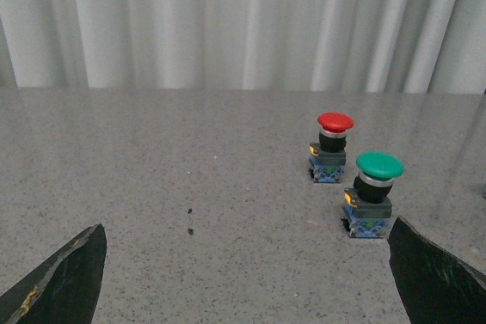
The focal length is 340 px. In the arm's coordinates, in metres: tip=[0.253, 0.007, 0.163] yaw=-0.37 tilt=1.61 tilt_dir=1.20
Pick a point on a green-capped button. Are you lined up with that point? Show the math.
Green-capped button: at (381, 166)
Spot straight below the gripper: below the picture
Offset right in the picture ≈ 0.140 m
Offset up in the picture ≈ 0.178 m
Picture right, in the arm's axes = (cos(yaw), sin(yaw)) = (cos(-0.37), sin(-0.37)) = (0.932, -0.362)
Picture up, in the arm's axes = (-sin(yaw), cos(yaw)) = (0.362, 0.932)
Move = offset right × picture right + offset up × picture up = 0.140 × (0.932, -0.362) + 0.178 × (0.362, 0.932) = (0.195, 0.115) m
New position = tip + move = (0.253, 0.007) + (0.195, 0.115) = (0.448, 0.122) m
Length of the move = √(0.195² + 0.115²) = 0.226 m
Lined up (within 0.02 m)? 0.226 ≥ 0.02, so no
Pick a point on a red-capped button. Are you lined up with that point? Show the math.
Red-capped button: at (337, 123)
Spot straight below the gripper: below the picture
Offset right in the picture ≈ 0.131 m
Offset up in the picture ≈ 0.268 m
Picture right, in the arm's axes = (cos(yaw), sin(yaw)) = (cos(-0.37), sin(-0.37)) = (0.932, -0.362)
Picture up, in the arm's axes = (-sin(yaw), cos(yaw)) = (0.362, 0.932)
Move = offset right × picture right + offset up × picture up = 0.131 × (0.932, -0.362) + 0.268 × (0.362, 0.932) = (0.219, 0.202) m
New position = tip + move = (0.253, 0.007) + (0.219, 0.202) = (0.472, 0.209) m
Length of the move = √(0.219² + 0.202²) = 0.298 m
Lined up (within 0.02 m)? 0.298 ≥ 0.02, so no
